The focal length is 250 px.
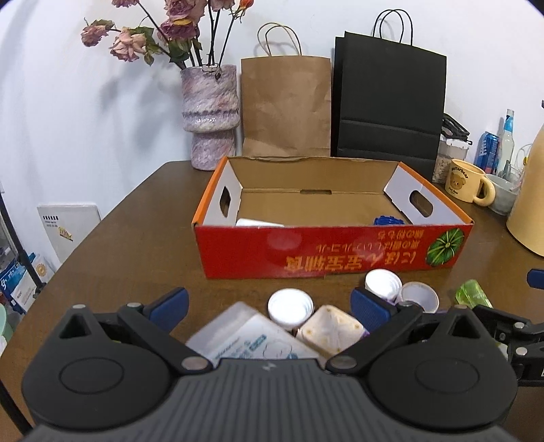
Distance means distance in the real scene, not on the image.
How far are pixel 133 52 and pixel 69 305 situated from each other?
43.8cm

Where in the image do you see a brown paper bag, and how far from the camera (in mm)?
[285,108], 528 mm

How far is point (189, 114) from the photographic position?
0.493m

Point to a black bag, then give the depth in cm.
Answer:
[387,108], 46.5 cm

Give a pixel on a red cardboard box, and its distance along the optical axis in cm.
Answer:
(333, 253), 25.4 cm

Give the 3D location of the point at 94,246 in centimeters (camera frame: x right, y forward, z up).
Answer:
(-26.7, 31.9, -3.0)

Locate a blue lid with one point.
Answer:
(387, 220)

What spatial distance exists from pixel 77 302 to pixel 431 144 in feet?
2.363

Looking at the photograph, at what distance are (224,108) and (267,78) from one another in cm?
12.5

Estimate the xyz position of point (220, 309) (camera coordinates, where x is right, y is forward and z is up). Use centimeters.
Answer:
(-4.9, 23.9, -8.1)

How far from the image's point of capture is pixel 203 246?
0.808ft

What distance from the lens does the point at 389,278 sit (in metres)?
0.250

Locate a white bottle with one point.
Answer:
[258, 222]

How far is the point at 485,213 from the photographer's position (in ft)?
1.393

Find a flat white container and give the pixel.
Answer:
[251, 340]

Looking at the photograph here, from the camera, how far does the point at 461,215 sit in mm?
266

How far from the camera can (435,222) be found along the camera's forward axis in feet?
1.034

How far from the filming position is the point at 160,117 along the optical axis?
61.3 cm

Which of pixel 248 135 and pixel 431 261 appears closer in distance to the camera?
pixel 431 261

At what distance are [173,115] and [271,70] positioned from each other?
0.966ft

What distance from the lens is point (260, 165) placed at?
438 mm

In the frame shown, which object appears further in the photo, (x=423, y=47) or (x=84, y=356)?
(x=423, y=47)

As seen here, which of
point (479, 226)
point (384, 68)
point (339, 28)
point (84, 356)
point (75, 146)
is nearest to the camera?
point (84, 356)
